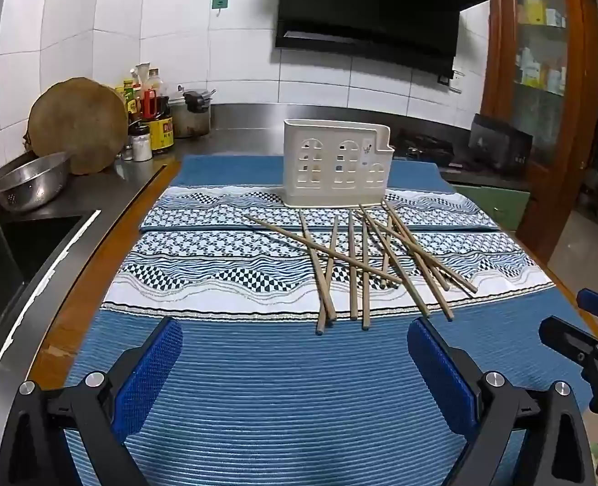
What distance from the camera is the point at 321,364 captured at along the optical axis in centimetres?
23.5

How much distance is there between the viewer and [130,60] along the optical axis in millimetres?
830

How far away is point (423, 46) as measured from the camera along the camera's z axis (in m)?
0.99

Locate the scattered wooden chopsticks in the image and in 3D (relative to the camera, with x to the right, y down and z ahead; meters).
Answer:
[365, 259], at (0.087, 0.022, 0.360)

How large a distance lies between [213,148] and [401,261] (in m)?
0.74

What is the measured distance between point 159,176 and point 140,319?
1.528 ft

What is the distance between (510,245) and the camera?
16.85 inches

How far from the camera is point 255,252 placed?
14.47 inches

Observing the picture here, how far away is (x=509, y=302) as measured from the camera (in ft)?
0.99

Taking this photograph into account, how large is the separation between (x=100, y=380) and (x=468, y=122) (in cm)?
178.7

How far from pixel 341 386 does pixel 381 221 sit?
304mm

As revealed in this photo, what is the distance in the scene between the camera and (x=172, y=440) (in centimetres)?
15.8

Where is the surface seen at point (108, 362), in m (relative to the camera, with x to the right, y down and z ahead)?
(-0.178, 0.113, 0.201)

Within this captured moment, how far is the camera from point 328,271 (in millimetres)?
338

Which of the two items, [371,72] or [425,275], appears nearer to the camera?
[425,275]

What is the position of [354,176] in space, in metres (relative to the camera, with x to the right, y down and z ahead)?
(0.095, -0.113, 0.463)

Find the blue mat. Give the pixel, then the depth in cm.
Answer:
(274,401), 20.1 cm

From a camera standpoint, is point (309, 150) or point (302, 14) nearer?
point (309, 150)

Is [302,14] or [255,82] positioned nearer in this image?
[302,14]
